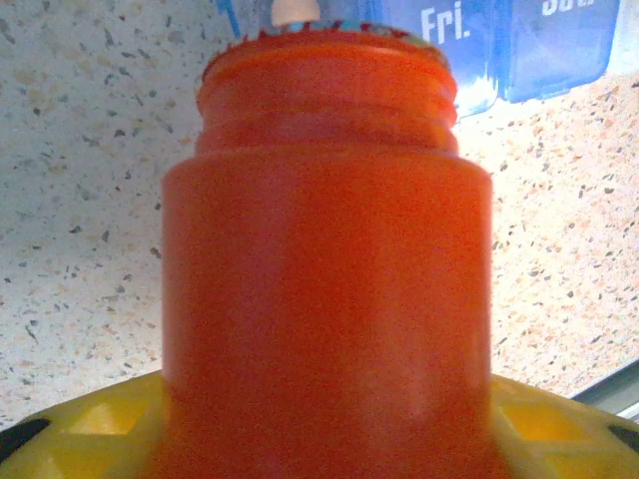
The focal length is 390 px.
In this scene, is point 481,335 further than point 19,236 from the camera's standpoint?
No

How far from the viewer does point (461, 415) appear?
0.056m

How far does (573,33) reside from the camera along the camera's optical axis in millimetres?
86

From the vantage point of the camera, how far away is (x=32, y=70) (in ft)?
0.290

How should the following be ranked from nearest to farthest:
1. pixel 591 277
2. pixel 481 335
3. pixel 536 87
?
pixel 481 335 → pixel 536 87 → pixel 591 277

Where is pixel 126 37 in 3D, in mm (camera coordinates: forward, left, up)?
(89, 45, 47)

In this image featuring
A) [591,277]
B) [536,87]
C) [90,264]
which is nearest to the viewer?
[536,87]

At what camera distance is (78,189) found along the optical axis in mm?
103

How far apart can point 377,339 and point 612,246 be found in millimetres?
149

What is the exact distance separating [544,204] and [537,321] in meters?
0.057

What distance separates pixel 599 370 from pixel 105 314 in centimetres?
22.2

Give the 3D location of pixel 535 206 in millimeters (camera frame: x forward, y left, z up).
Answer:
(135, -76, 12)

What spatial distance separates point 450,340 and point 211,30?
8.6 cm

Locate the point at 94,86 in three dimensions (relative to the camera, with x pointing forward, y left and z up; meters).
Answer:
(0.092, 0.054, 0.037)

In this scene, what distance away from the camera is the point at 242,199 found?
0.164 feet

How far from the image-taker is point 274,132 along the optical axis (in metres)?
0.052

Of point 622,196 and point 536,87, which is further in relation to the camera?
point 622,196

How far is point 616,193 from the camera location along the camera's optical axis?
0.140 meters

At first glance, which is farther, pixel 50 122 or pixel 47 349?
pixel 47 349

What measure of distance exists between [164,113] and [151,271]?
0.048 metres

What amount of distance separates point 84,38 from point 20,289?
0.242 feet

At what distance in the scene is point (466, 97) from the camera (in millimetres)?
89

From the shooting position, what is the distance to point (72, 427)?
61mm
